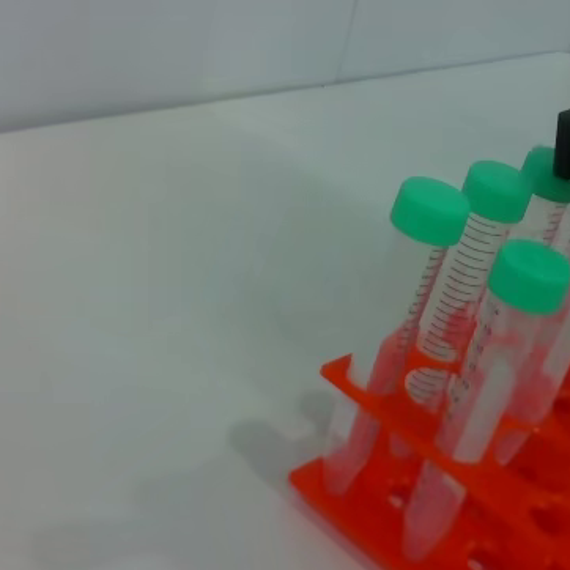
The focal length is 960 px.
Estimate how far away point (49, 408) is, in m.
0.321
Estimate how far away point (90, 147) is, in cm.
47.6
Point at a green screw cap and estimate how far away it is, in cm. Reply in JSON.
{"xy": [432, 208], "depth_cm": 25.5}
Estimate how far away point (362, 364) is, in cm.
28.8
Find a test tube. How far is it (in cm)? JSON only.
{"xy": [529, 279], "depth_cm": 24.1}
